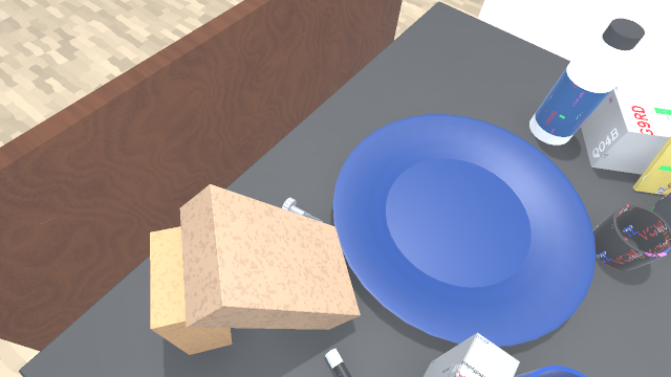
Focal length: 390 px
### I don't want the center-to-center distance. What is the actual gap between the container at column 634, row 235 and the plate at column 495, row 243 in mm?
5

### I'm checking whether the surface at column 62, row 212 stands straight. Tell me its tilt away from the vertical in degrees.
0

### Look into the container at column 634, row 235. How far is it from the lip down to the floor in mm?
38

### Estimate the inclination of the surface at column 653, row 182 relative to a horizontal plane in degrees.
72

